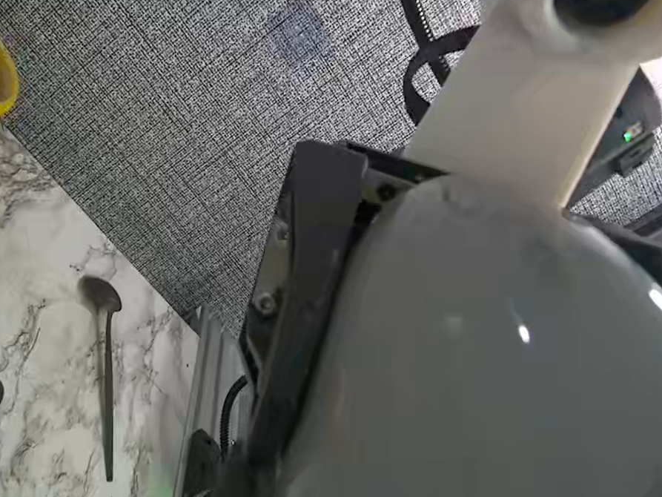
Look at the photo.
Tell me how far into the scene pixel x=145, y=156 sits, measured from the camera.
Roughly 60.7 cm.
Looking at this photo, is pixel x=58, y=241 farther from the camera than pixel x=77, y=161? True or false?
false
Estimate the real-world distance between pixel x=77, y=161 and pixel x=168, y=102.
I get 14.2 cm.
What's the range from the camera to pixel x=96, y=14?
The camera is 52.0 cm from pixel x=96, y=14.
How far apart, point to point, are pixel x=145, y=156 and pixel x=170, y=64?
~11.8 cm
